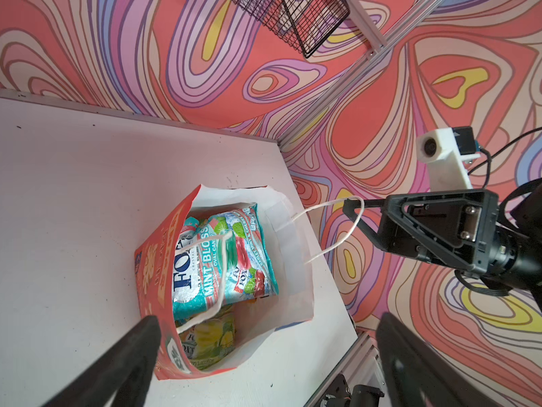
How far is the yellow-green pouch at pixel (212, 338) located from pixel (184, 51) (mm)? Leave out the unit. Answer: 531
Find the distance between pixel (184, 51) and the camera. Answer in mm. Leave out the unit. Answer: 491
From where this photo was taken, how far away is pixel (398, 269) (mm)? Leave out the unit. Answer: 706
Along the viewing direction, how far away is the yellow-green pouch at pixel (212, 338) (mm)? Leave out the unit. Answer: 327
Is it the case that pixel (129, 195) is closer to the camera than pixel (40, 303)? Yes or no? Answer: no
Check: pixel (152, 306) nearer than 100 millimeters to camera? Yes or no? Answer: no
How much is the distance from pixel (152, 306) to pixel (398, 269) (mm)? Leave out the unit. Answer: 693
